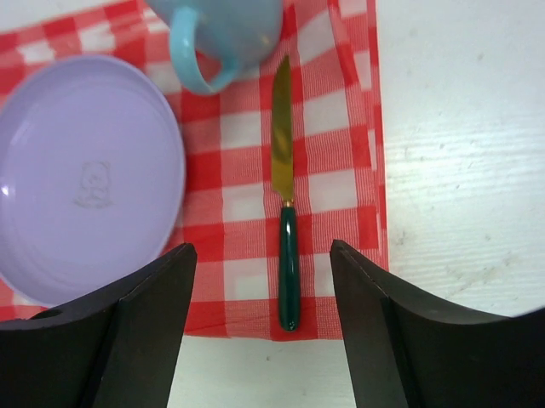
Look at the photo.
(1) How long would a straight line from the blue mug at (221, 35) to pixel (383, 31) be?
Solution: 11.8 centimeters.
(2) If I'm looking through this camera, how far away is the knife at (286, 213)?
Solution: 22.5 centimeters.
(3) Checking: how far is the purple plate at (85, 178) from pixel (76, 284)?
Solution: 8.6 centimeters.
(4) I want to know how far the knife at (286, 213) is from pixel (228, 20).
Solution: 12.0 centimeters.
(5) What's the distance to the blue mug at (221, 35) from the camera position?
Solution: 19.4 centimeters.
